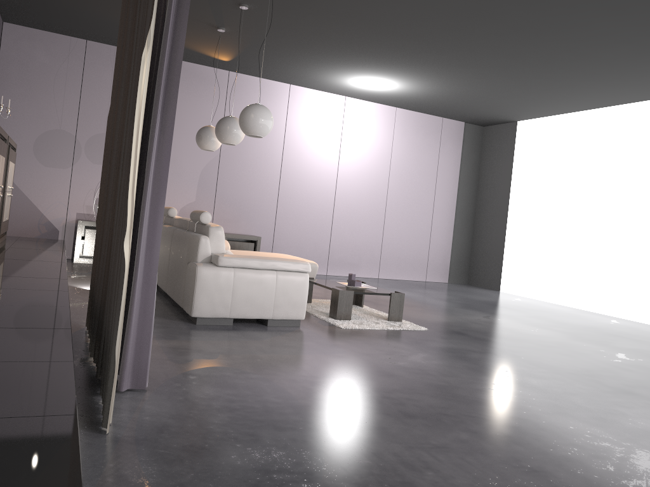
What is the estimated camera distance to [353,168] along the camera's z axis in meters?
9.48

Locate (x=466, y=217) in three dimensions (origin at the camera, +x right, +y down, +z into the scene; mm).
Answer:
(2650, 39, 10547)

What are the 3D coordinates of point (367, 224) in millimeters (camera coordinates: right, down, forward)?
(722, 144, 9620)

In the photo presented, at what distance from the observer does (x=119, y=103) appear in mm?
3133

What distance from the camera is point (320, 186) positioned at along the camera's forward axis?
363 inches

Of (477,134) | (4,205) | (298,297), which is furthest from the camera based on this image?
(477,134)

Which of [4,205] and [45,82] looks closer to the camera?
[4,205]

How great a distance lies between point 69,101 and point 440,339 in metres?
5.89

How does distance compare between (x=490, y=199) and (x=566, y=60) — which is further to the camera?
(x=490, y=199)

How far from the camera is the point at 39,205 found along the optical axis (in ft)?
24.6

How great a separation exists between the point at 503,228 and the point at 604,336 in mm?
4198

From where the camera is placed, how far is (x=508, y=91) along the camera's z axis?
26.2ft

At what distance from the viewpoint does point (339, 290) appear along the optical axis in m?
5.02

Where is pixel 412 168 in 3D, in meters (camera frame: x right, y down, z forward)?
(1.56, -0.84, 9.98)

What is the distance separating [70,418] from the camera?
1.43 meters

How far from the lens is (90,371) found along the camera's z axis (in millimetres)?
2818

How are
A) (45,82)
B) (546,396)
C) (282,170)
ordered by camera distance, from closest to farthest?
(546,396) < (45,82) < (282,170)

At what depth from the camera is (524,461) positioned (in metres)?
2.25

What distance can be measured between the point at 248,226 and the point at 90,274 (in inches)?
111

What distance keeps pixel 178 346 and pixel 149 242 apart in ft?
3.87

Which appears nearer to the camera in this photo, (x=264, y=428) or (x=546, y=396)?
(x=264, y=428)

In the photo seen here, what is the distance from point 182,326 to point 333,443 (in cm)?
216

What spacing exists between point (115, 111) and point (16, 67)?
16.2 feet
